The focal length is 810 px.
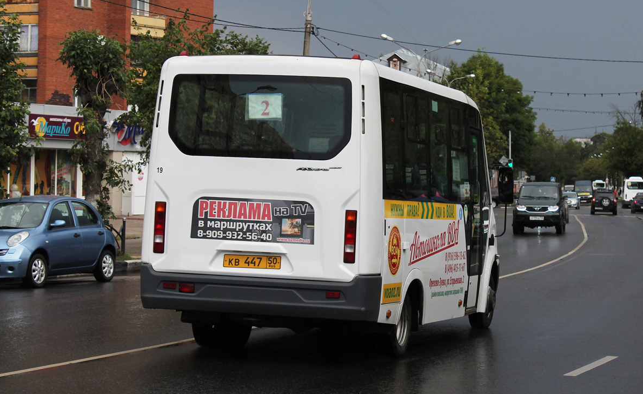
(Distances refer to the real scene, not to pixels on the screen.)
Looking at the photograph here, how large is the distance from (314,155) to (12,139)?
41.7 ft

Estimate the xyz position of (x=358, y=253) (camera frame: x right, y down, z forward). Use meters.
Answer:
(0.31, 0.47, 6.72)

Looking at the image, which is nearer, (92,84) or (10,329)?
(10,329)

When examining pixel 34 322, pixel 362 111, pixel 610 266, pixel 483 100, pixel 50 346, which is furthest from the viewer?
pixel 483 100

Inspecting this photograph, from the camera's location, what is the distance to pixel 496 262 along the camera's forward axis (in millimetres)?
10571

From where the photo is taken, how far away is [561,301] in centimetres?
1294

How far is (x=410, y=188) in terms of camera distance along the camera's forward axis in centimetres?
763

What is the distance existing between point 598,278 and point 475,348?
29.3 ft

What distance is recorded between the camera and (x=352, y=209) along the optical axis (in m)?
6.76

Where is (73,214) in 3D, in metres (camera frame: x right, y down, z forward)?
(-4.65, 0.33, 15.12)

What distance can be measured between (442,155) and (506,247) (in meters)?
18.2

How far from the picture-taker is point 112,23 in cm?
4059

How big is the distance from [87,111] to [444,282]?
1300 centimetres

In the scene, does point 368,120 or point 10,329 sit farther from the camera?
point 10,329

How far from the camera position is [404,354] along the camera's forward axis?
7.95 meters

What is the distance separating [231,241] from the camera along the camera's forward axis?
699 cm

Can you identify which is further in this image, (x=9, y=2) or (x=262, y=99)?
(x=9, y=2)

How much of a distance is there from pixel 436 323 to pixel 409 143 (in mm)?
3774

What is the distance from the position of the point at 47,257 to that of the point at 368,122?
9.12 m

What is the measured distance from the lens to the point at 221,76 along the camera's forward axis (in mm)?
7249

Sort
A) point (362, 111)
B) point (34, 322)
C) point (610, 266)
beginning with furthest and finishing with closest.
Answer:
point (610, 266) > point (34, 322) > point (362, 111)

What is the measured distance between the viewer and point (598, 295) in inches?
540

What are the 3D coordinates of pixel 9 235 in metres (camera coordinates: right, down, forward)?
(-5.31, 0.66, 13.76)
